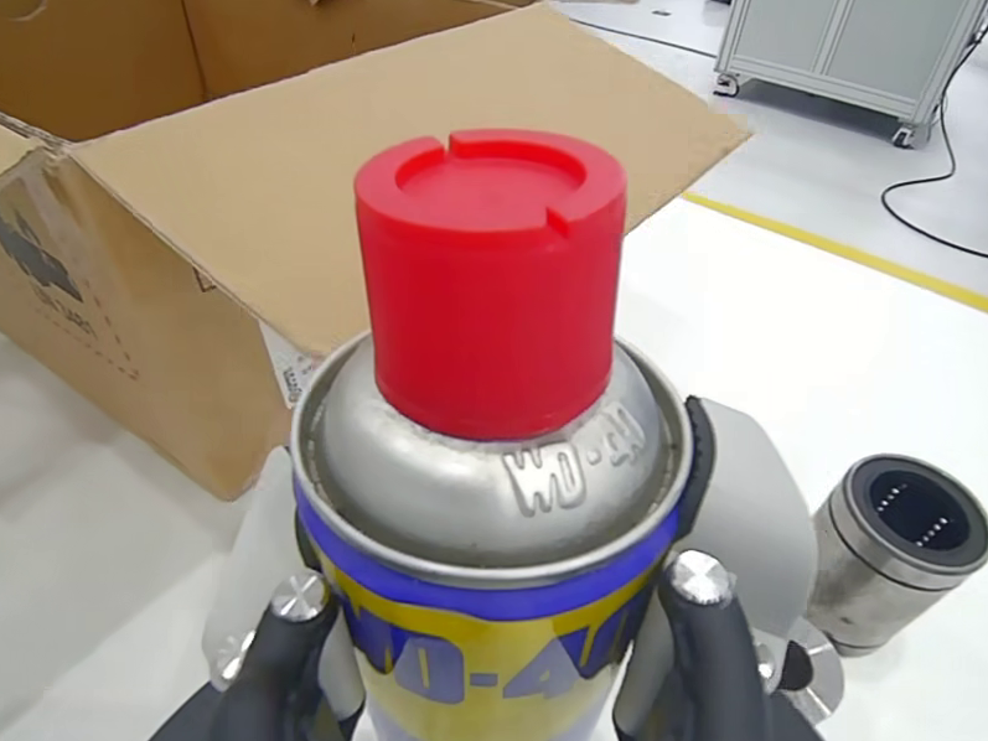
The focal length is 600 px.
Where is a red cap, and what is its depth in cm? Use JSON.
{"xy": [489, 281], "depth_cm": 6.4}
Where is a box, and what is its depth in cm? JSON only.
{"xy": [353, 127], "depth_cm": 18.2}
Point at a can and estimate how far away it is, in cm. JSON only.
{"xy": [494, 561], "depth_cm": 7.7}
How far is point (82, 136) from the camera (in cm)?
39.8
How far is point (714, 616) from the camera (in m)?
0.080
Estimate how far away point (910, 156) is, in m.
2.313
